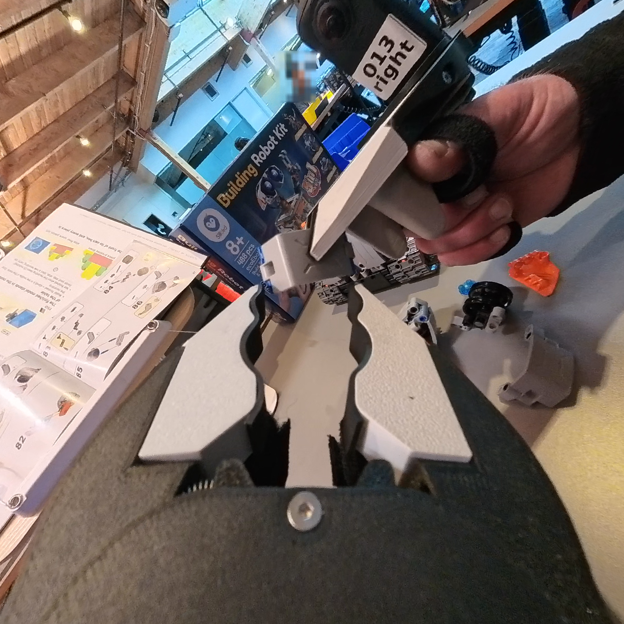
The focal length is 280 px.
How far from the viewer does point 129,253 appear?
391 millimetres

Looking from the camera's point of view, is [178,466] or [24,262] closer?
[178,466]

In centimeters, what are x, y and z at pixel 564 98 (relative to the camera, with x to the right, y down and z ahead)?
(13.0, -11.0, 14.9)

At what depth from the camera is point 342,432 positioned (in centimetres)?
26.2

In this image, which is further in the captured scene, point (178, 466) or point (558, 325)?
point (558, 325)

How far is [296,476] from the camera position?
0.276 m

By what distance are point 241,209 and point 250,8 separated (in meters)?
7.026

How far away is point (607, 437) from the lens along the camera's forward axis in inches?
5.89

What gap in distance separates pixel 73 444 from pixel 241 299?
29.1cm

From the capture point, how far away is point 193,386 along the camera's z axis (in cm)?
7.7

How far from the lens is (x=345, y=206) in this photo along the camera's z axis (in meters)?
0.121

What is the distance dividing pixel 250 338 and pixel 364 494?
62 mm

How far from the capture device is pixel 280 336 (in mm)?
483

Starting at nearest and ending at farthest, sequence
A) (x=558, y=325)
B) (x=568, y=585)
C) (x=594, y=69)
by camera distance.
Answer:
(x=568, y=585), (x=594, y=69), (x=558, y=325)

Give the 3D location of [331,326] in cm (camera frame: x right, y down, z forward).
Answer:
(2.7, 2.0, 39.3)

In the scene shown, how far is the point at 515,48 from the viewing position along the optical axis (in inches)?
71.72

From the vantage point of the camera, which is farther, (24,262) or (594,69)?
(24,262)

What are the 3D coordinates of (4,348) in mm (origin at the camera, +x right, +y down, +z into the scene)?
(-373, 45, 334)

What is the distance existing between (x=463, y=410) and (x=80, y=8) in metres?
5.633

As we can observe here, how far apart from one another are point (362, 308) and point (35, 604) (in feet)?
0.342

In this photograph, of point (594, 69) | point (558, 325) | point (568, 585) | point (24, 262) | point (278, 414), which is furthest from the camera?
point (24, 262)

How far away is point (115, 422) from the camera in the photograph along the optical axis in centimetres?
6.7

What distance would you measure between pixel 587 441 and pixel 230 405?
19.3cm
